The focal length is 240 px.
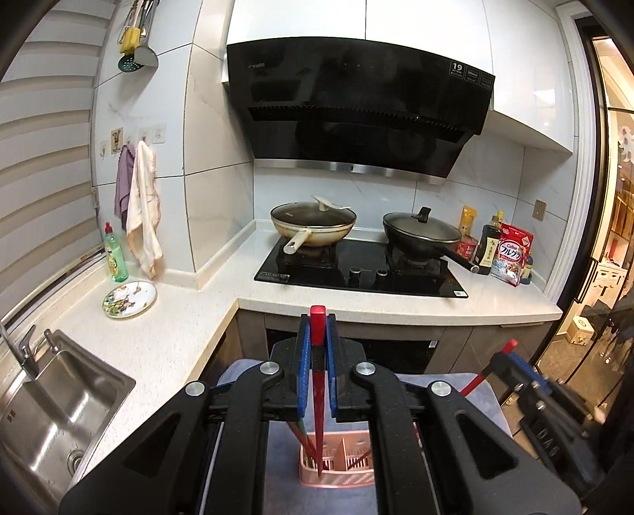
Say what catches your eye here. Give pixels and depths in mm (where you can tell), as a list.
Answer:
- steel sink [60,403]
- decorated plate [129,298]: 595 mm
- white counter [167,340]: 496 mm
- black hob [356,269]: 822 mm
- pink utensil holder [336,472]
- cereal bag [510,253]: 845 mm

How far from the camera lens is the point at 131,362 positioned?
1.328 feet

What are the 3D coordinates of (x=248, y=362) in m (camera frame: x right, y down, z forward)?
(-0.174, 0.265, 0.555)

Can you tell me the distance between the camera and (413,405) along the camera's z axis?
6.3 cm

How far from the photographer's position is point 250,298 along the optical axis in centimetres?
70.0

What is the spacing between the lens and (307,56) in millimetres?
560

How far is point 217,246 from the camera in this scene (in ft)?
2.755

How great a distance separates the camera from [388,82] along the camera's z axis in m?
0.597

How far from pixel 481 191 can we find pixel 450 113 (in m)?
0.602

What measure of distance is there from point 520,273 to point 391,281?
26.04 inches

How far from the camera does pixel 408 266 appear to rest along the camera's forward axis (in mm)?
915

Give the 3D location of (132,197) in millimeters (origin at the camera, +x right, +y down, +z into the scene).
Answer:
(-547, -176, 549)

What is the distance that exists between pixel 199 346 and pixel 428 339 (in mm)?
691

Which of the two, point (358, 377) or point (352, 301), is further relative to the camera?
point (352, 301)

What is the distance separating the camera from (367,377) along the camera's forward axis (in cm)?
7.3

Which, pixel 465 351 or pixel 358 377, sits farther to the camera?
pixel 465 351

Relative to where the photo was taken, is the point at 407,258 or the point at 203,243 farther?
the point at 407,258

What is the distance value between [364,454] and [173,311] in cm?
59.8
